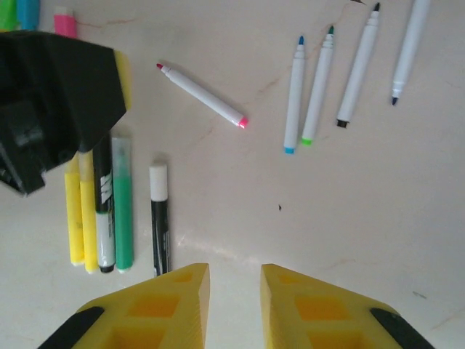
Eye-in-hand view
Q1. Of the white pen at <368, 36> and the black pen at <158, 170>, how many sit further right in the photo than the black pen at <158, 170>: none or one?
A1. One.

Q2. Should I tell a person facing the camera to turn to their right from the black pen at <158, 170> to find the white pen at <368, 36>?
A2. No.

